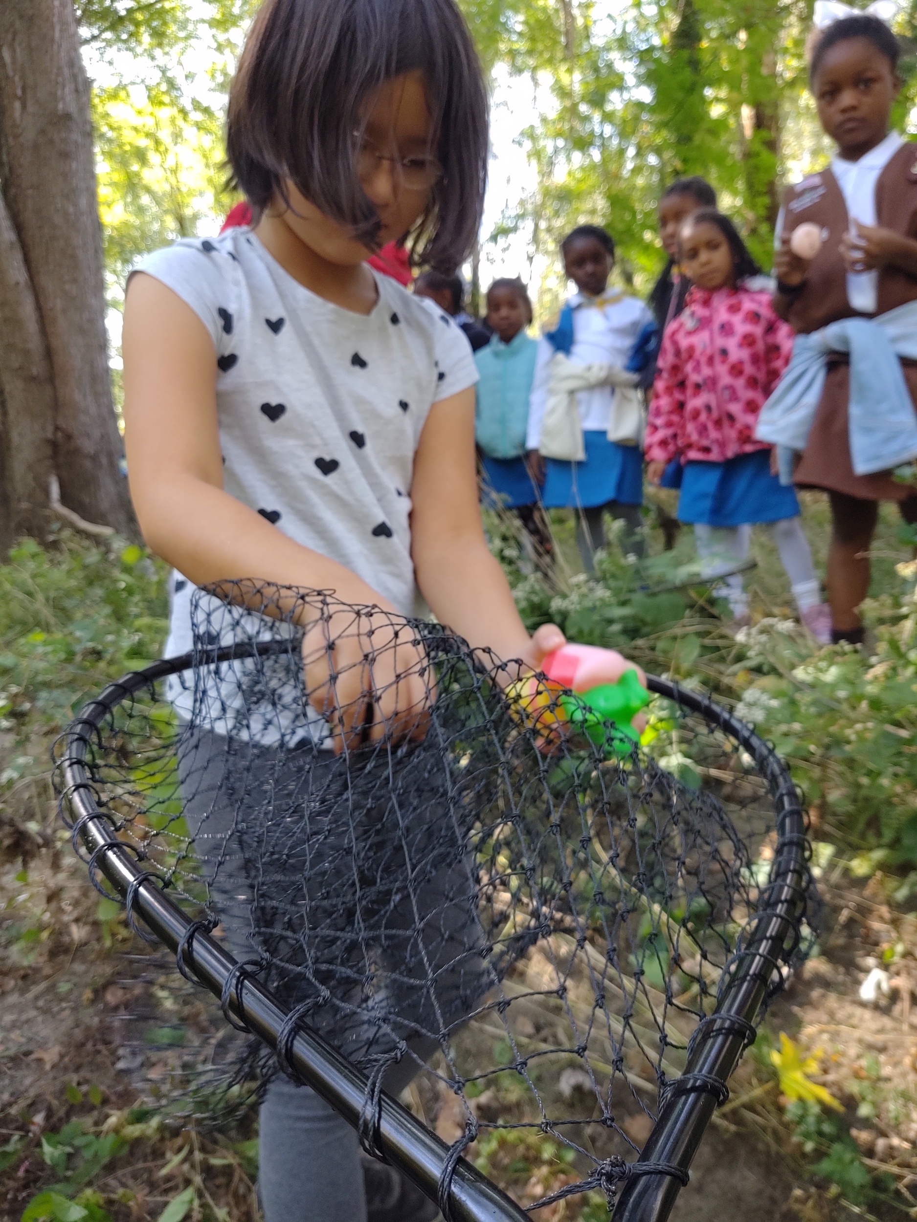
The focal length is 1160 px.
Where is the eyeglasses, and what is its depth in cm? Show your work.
Location: (399, 166)
Endpoints: (357, 155), (440, 177)
Span in pixels = sqrt((440 - 357)^2 + (177 - 155)^2) = 86 px
Actual span: about 9.2 cm
Distance = focal length * actual span / span in pixels = 1160 * 9.2 / 86 = 124.1 cm
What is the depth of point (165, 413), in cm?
120.0
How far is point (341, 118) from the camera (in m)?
1.180
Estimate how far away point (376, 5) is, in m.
1.175
